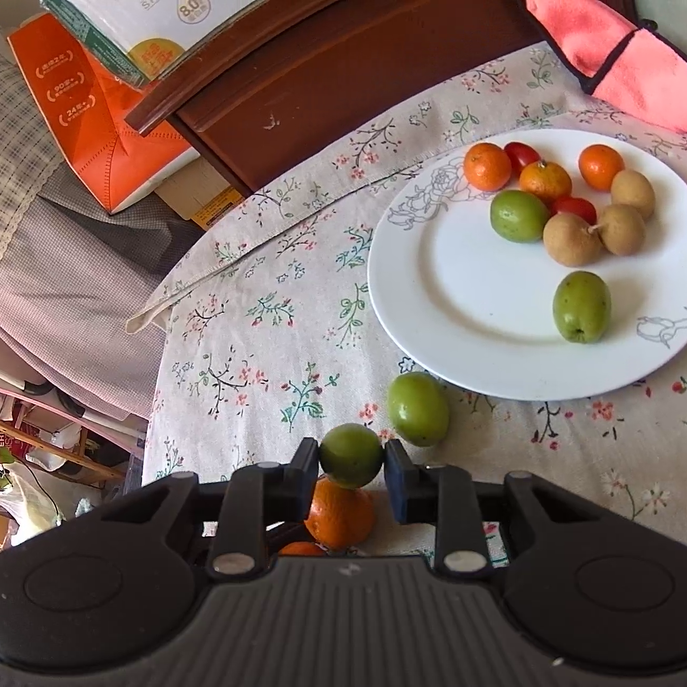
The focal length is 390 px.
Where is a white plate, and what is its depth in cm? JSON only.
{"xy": [464, 299], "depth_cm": 20.1}
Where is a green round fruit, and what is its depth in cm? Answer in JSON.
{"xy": [349, 452], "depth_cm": 13.5}
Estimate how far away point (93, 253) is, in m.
0.428
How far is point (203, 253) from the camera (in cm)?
36.2
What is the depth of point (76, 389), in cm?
57.6
